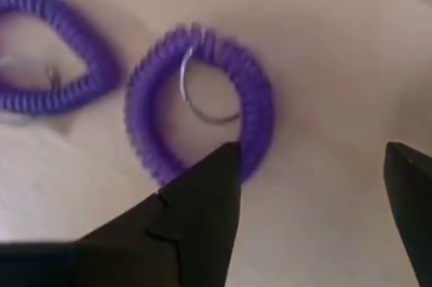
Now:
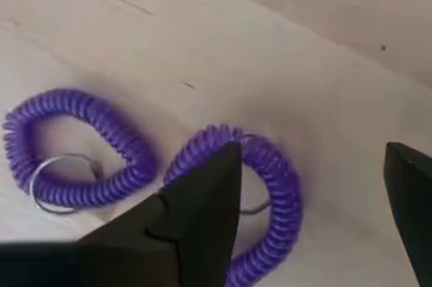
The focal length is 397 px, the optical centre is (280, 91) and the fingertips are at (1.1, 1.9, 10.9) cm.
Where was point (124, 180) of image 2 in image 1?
[84, 88]
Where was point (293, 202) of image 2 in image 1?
[265, 113]
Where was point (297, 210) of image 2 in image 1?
[269, 123]
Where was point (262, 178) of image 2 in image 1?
[234, 86]
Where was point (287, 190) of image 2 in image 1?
[259, 98]
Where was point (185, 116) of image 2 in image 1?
[151, 18]
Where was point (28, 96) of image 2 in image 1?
out of view
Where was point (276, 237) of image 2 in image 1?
[245, 150]
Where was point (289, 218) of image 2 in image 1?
[259, 131]
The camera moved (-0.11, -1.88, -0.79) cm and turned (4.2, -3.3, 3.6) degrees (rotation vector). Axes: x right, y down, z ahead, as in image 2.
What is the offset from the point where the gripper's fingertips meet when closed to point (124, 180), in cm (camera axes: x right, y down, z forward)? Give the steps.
Same point in image 1: (84, 88)
Lens distortion: small
Corrected for the turn = (84, 88) rotated by (-4.2, 3.3, -3.6) degrees = (112, 128)
Disparity in y = 128 - 180 = -52 px
Pixels from centre = 128 - 91 = 37 px
Depth = (focal length * move down - pixels from centre * move ahead) / disparity = (397 * (-1.88) - 37 * (-0.79)) / (-52) = (-746.36 - (-29.23)) / (-52) = -717.13 / (-52) = 13.8 cm
Right of the camera = (x - centre x) * depth / focal length = (124 - 280) * 13.8 / 397 = -5.4 cm
Down from the camera = (y - centre y) * depth / focal length = (180 - 91) * 13.8 / 397 = 3.1 cm
Offset = (right, down, depth) - fingertips = (-5.4, 3.1, 13.8) - (1.1, 1.9, 10.9) = (-6.5, 1.2, 2.9) cm
Between the fingers? no
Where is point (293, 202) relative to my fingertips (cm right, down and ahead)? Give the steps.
Same point in image 1: (265, 113)
Lens distortion: small
Corrected for the turn = (265, 113) rotated by (-4.2, 3.3, -3.6) degrees = (290, 143)
Disparity in y = 143 - 202 = -59 px
Pixels from centre = 143 - 91 = 52 px
Depth = (focal length * move down - pixels from centre * move ahead) / disparity = (397 * (-1.88) - 52 * (-0.79)) / (-59) = (-746.36 - (-41.08)) / (-59) = -705.28 / (-59) = 12.0 cm
Right of the camera = (x - centre x) * depth / focal length = (293 - 280) * 12.0 / 397 = 0.4 cm
Down from the camera = (y - centre y) * depth / focal length = (202 - 91) * 12.0 / 397 = 3.4 cm
Offset = (right, down, depth) - fingertips = (0.4, 3.4, 12.0) - (1.1, 1.9, 10.9) = (-0.7, 1.5, 1.1) cm
Between the fingers? maybe
